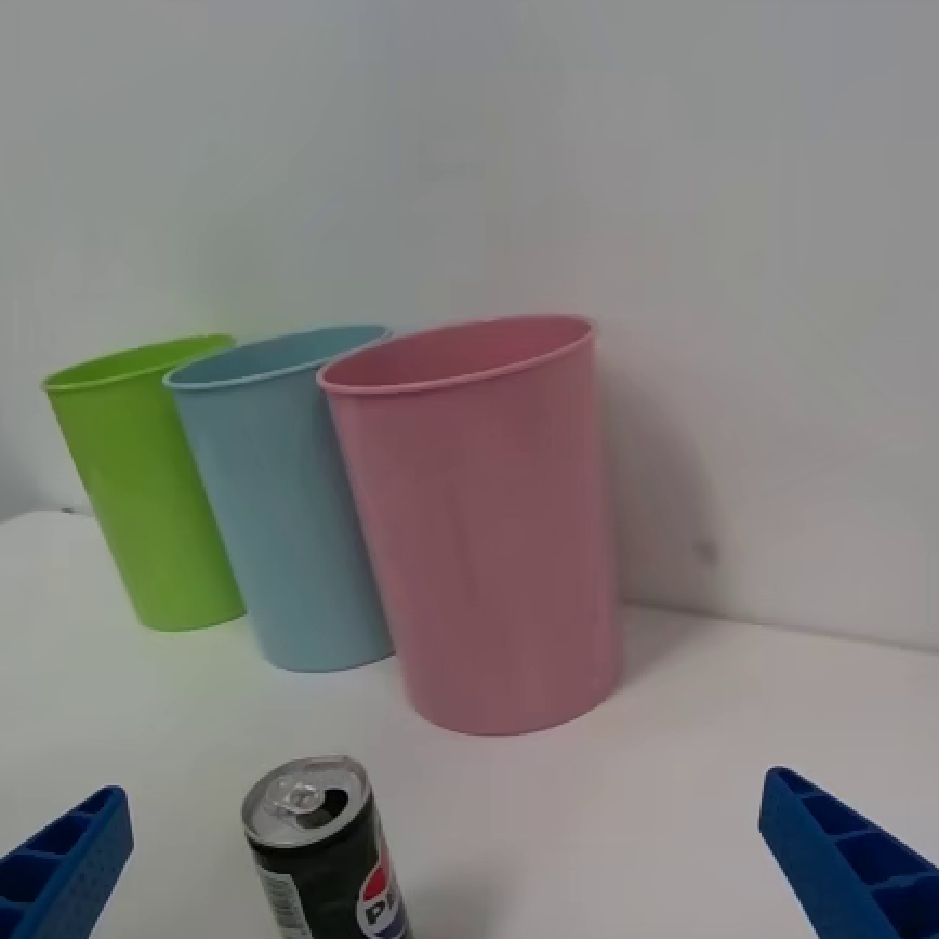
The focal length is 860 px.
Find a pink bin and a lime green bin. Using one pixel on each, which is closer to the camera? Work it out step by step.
Pink bin: pixel (477, 485), depth ≈ 45.2 cm
Lime green bin: pixel (130, 448), depth ≈ 66.3 cm
Depths: 45.2 < 66.3
Closer to the camera: pink bin
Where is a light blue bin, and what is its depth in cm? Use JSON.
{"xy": [265, 442], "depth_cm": 55.1}
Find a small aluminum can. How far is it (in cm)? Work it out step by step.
Location: (319, 847)
Edge pixels: (271, 907), (392, 873)
Apparent size = √((392 − 271)² + (907 − 873)²) = 126 px
Actual size ≈ 5.0 cm
Distance from the camera = focal length × actual size / apparent size = 860 × 5.0 / 126 = 34.1 cm
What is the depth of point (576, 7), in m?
0.481
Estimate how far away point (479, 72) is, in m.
0.531
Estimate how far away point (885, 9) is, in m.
0.403
